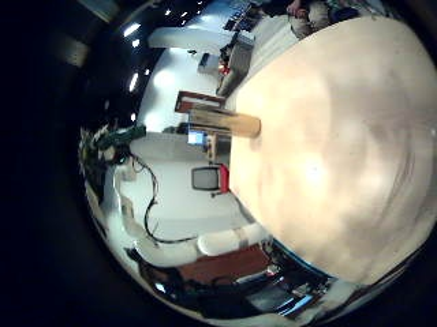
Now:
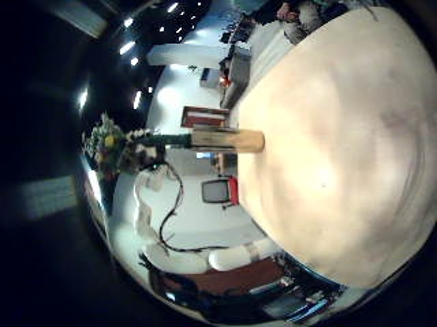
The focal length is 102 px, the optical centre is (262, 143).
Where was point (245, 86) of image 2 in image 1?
[243, 75]
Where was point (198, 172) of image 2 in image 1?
[189, 158]
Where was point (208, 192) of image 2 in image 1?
[198, 179]
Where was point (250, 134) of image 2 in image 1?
[247, 118]
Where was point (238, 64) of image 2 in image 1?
[239, 53]
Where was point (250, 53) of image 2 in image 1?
[253, 43]
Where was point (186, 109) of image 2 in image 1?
[181, 94]
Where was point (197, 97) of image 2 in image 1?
[193, 82]
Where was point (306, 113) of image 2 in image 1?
[304, 106]
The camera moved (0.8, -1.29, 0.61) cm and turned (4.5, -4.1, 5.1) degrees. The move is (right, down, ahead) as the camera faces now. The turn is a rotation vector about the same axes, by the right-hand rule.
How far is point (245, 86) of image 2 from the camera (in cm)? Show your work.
Match in image 1: (243, 75)
Lens distortion: too large to triangulate
Depth by eye ≈ 273.6 cm
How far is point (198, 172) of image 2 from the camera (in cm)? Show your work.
Match in image 1: (189, 158)
Lens distortion: too large to triangulate
Depth by eye ≈ 218.9 cm
